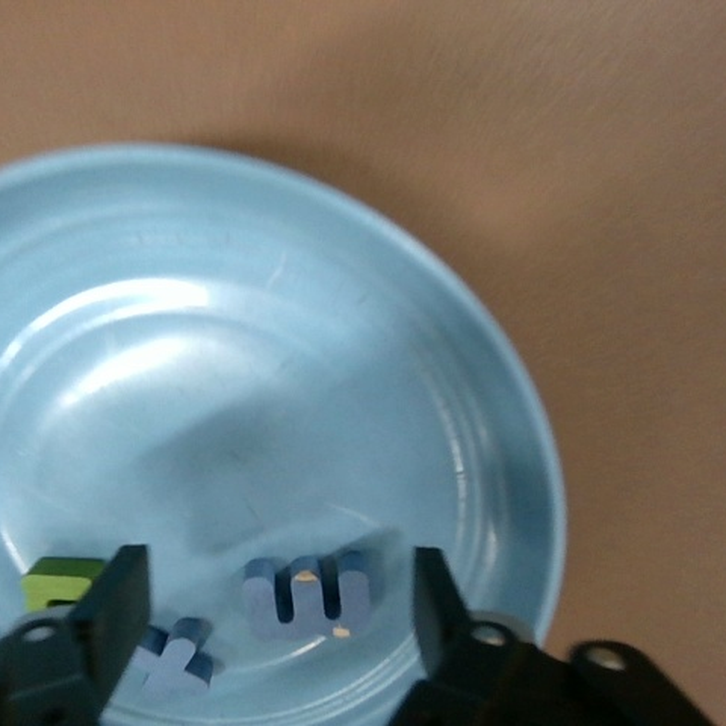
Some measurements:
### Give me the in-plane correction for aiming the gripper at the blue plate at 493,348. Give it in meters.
0.051 to the right and 0.069 up

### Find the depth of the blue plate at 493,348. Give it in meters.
0.133

